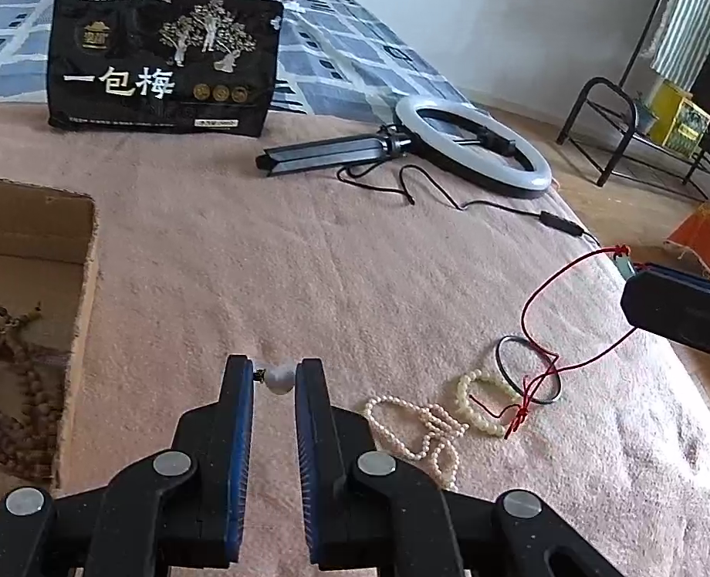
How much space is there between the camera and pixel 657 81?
5.925 feet

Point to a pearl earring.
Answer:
(278,379)

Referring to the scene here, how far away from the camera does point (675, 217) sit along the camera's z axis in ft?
6.518

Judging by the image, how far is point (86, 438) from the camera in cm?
22.3

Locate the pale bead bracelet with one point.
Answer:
[481, 399]

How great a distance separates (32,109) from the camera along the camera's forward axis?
396 millimetres

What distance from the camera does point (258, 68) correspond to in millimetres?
445

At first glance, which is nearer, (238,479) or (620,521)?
(238,479)

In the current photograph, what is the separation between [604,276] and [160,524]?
0.599 meters

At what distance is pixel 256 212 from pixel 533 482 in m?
0.317

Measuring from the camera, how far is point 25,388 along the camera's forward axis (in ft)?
0.712

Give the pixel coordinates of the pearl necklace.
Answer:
(414, 431)

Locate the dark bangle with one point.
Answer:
(527, 372)

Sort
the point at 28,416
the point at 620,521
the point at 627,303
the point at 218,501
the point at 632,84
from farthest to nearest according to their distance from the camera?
the point at 632,84 > the point at 620,521 > the point at 28,416 > the point at 627,303 > the point at 218,501

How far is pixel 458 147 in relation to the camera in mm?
577

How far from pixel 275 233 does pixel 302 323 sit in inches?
3.83

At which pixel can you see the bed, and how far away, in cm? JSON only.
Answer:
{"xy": [346, 258], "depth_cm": 40.6}

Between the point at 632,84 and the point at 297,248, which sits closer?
the point at 297,248

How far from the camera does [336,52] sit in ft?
2.800

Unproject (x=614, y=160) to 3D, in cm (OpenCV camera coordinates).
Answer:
(109.8, -49.3, 171.1)

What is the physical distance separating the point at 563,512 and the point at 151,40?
0.543m

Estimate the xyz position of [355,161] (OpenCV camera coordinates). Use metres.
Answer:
(0.002, -0.140, 0.515)
